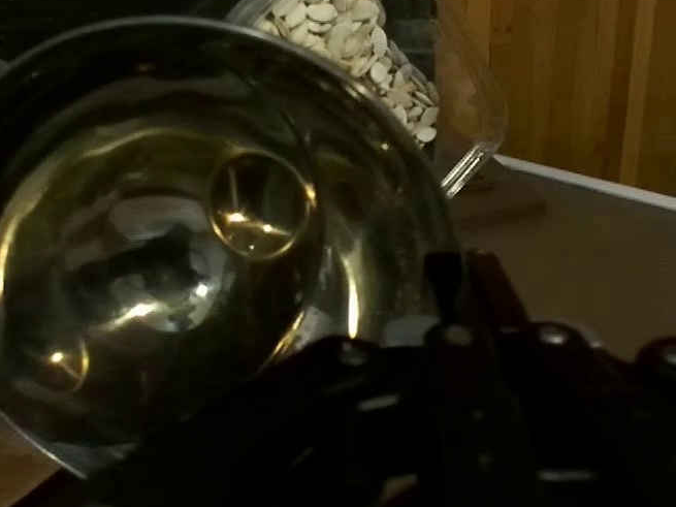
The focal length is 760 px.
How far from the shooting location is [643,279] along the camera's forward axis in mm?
910

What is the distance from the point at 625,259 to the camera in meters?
0.96

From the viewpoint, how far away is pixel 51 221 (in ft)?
0.63

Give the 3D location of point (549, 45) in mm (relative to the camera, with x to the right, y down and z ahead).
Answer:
(446, -440, 1601)

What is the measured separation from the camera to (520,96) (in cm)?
159.8

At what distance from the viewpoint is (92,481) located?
0.09 m

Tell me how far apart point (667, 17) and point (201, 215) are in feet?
6.02

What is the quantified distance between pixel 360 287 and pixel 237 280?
34 millimetres

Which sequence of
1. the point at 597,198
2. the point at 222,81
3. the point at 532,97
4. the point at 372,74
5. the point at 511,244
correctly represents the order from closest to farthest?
the point at 222,81, the point at 372,74, the point at 511,244, the point at 597,198, the point at 532,97

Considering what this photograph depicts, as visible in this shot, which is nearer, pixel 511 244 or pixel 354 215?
pixel 354 215

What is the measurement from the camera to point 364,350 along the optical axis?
12.2 cm

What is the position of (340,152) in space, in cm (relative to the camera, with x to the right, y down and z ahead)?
(0.0, -2.5, 18.7)

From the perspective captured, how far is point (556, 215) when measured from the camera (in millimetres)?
1103

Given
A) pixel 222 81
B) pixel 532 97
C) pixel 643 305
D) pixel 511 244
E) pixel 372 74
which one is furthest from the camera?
pixel 532 97

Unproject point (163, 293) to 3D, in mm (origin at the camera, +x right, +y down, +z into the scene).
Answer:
(-48, 11, 205)

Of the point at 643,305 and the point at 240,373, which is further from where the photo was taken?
the point at 643,305

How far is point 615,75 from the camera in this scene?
1.73 m

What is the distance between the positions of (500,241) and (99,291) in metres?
0.88

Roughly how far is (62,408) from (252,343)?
5.1cm

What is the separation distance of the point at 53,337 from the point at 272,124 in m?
0.08

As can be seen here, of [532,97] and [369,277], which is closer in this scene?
[369,277]

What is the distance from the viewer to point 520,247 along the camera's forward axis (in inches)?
39.81

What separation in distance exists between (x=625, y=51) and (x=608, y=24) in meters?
0.09
